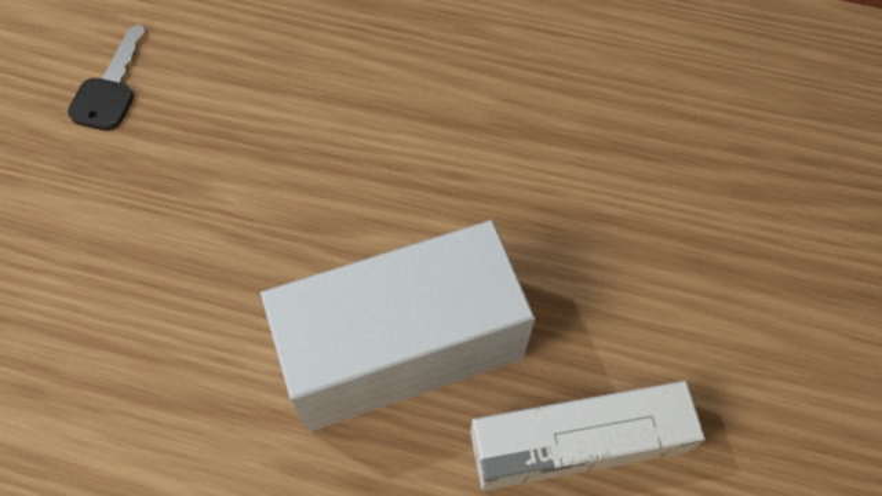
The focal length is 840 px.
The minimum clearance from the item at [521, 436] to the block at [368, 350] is 0.8in.
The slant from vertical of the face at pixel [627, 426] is 90°.
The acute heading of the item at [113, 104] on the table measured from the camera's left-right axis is 76°.
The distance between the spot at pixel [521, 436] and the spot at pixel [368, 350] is 2.3in.
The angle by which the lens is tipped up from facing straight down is 26°.
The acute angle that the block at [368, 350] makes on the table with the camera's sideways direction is 19°.
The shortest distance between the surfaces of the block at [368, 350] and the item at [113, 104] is 4.8in.
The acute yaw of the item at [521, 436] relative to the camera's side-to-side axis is 10°.
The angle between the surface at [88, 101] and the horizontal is 0°.
